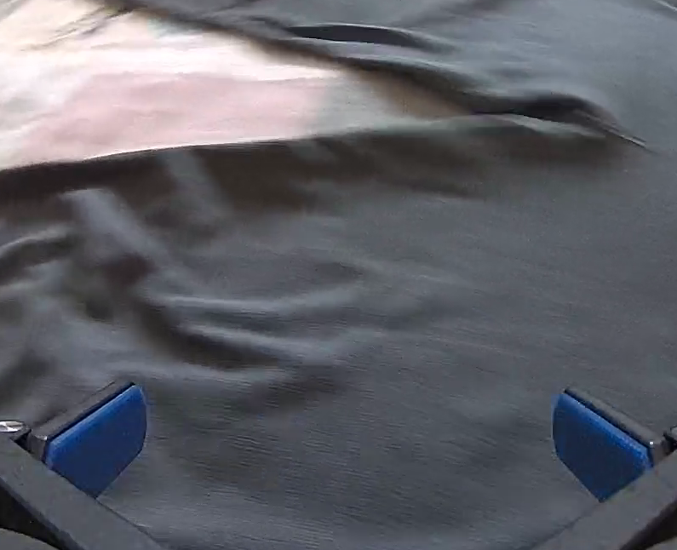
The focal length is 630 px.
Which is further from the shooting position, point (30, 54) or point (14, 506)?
point (30, 54)

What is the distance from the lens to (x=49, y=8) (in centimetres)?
48.0

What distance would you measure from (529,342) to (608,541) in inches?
5.84

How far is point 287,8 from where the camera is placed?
0.404 metres

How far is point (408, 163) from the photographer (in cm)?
26.7

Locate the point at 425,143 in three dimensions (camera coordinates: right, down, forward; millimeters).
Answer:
(37, -57, 268)

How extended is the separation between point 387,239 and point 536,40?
177 millimetres

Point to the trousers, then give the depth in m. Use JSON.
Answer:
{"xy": [544, 254], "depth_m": 0.230}

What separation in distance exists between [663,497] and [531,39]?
1.050ft

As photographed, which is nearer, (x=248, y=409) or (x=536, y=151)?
(x=248, y=409)

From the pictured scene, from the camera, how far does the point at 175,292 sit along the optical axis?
23.6cm

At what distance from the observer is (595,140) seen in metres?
0.261

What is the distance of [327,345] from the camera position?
0.706 ft

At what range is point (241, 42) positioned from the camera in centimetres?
38.4

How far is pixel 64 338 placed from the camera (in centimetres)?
22.8

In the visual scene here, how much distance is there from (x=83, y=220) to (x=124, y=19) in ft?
0.819

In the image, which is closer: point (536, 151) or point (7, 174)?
point (536, 151)

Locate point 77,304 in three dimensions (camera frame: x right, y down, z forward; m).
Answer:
(-0.104, 0.012, 0.238)
